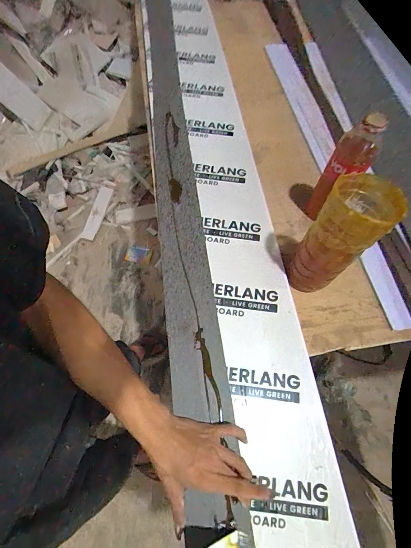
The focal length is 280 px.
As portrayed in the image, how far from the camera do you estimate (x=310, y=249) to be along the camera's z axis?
1.427 ft

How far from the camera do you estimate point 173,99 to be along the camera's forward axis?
0.723m

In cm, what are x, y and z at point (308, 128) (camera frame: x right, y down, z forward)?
(28.1, -39.8, 77.1)

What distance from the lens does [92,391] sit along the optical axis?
357mm

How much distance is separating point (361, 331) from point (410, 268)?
0.173 meters

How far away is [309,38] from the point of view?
2.670 feet

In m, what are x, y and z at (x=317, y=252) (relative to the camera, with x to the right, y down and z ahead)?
(0.170, -0.033, 0.428)

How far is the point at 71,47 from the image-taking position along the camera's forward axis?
5.204 ft

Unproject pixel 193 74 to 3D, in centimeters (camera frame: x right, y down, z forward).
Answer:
(-3.2, -53.3, 75.1)

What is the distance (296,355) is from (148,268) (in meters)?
1.042

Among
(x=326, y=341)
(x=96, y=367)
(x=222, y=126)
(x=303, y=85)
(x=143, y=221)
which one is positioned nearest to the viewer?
(x=96, y=367)

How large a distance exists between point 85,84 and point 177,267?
1.695 metres

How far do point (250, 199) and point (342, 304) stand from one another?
277 millimetres

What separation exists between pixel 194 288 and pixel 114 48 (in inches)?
72.02

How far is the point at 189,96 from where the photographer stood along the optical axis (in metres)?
0.695

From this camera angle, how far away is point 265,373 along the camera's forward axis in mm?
457

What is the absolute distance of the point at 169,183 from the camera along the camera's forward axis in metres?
0.607

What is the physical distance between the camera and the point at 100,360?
14.10 inches

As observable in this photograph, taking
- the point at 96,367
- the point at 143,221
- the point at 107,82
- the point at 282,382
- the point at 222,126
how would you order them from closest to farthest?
the point at 96,367 < the point at 282,382 < the point at 222,126 < the point at 143,221 < the point at 107,82

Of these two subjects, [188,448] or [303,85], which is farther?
[303,85]

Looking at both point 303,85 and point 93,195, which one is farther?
point 93,195

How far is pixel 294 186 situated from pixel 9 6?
6.364ft

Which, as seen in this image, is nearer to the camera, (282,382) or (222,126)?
(282,382)
